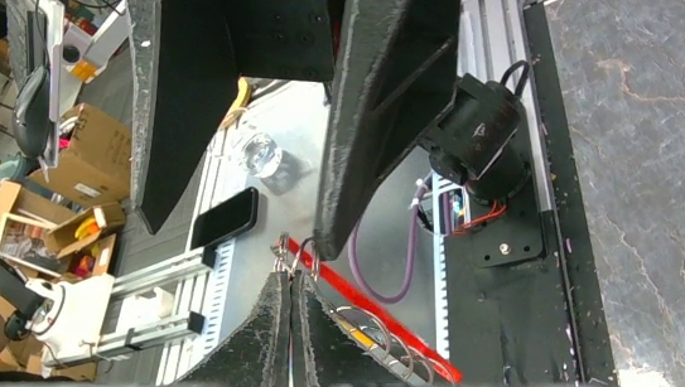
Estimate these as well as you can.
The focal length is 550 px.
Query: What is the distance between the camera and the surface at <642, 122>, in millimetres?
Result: The depth is 546 millimetres.
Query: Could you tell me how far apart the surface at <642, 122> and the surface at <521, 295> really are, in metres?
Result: It's about 0.203 metres.
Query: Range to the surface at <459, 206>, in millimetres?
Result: 622 millimetres.
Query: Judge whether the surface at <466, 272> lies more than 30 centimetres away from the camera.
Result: yes
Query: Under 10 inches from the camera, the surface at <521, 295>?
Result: no
